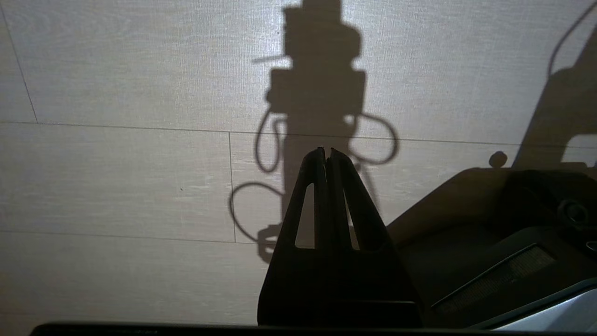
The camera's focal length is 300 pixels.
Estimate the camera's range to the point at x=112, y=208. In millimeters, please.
508 mm
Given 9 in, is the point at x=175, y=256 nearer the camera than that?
nope
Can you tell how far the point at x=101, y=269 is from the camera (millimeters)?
563 mm
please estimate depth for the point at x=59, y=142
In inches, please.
18.2 in
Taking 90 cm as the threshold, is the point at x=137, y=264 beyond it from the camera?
nope
